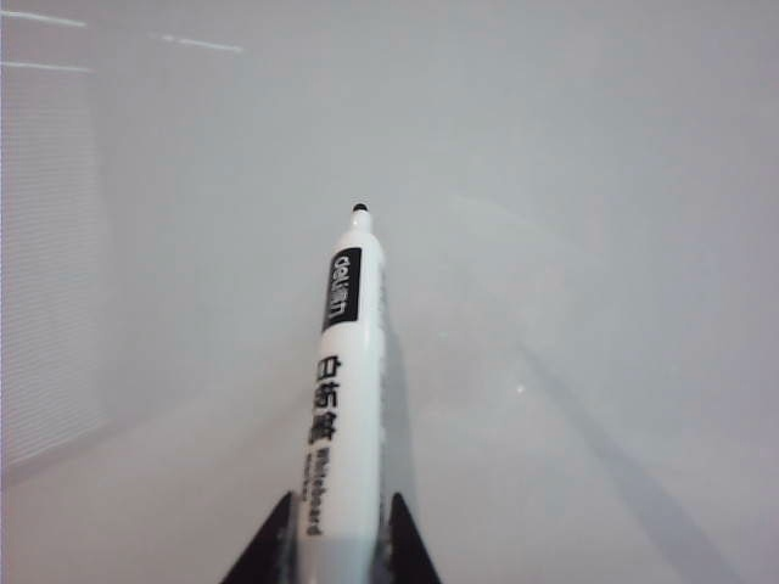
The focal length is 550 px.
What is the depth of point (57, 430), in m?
0.347
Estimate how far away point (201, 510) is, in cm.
29.5
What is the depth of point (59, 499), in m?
0.360
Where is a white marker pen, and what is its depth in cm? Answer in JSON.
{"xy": [340, 376], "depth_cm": 11.1}
